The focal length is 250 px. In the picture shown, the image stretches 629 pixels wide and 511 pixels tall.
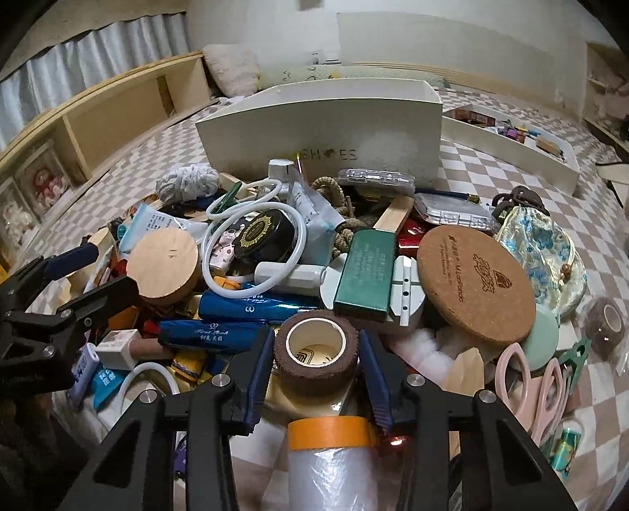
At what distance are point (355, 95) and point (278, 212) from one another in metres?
0.38

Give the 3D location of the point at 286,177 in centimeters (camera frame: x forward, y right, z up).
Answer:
(26.2, -3.1, 8.4)

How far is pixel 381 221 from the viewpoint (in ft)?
0.65

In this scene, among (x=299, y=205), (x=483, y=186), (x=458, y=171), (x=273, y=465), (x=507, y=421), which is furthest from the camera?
(x=458, y=171)

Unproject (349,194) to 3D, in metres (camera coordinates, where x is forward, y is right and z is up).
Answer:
(0.228, 0.032, 0.057)

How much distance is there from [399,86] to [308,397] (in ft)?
1.62

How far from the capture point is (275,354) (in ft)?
0.36

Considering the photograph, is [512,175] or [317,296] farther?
[512,175]

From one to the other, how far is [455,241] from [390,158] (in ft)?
0.44

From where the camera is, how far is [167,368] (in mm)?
144

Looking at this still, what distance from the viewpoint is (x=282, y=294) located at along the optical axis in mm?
159

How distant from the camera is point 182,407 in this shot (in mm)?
63

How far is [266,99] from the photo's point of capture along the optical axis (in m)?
0.42

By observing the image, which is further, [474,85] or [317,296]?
[474,85]

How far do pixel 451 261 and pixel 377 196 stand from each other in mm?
113

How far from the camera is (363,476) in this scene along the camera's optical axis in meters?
0.07

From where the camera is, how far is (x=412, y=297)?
12.8 centimetres

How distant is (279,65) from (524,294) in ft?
4.68

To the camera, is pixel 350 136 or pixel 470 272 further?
pixel 350 136

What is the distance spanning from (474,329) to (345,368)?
6.9cm

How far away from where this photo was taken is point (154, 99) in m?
0.86

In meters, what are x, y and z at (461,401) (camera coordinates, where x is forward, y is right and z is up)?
(0.064, 0.051, -0.049)

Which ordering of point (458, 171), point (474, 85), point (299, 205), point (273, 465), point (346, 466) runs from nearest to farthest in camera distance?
point (346, 466), point (273, 465), point (299, 205), point (458, 171), point (474, 85)
